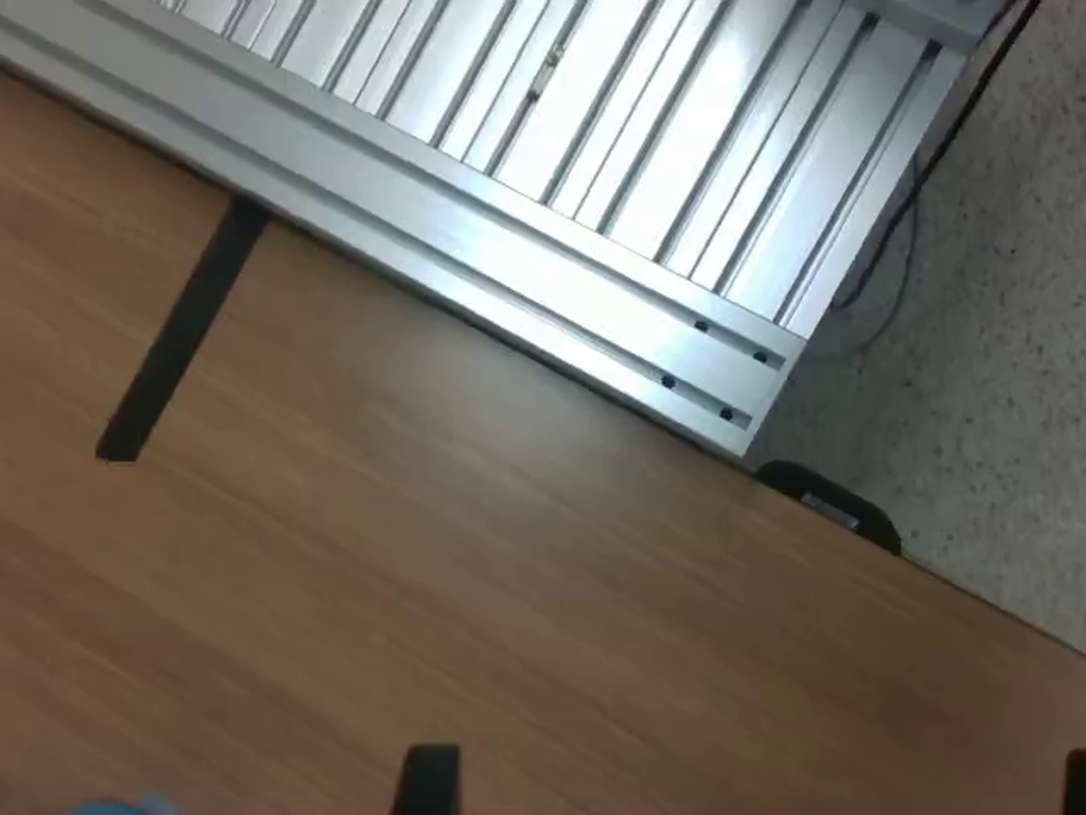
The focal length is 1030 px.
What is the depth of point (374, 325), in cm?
54.6
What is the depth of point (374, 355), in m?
0.54
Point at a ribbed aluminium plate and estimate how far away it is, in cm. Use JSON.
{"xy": [560, 151], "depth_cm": 49.8}
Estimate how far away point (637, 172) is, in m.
0.50
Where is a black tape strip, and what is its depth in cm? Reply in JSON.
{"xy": [177, 331], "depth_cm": 56.0}
